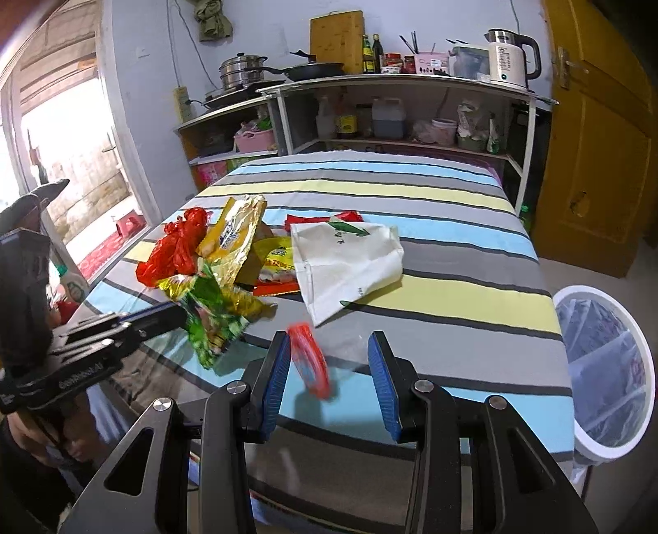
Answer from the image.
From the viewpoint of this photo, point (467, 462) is 0.10 m away.
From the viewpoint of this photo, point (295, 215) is 0.33 m away.
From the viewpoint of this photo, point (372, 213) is 0.31 m away.
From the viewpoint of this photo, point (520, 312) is 0.17 m away.
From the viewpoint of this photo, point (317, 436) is 0.13 m away.
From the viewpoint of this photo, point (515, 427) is 0.05 m away.
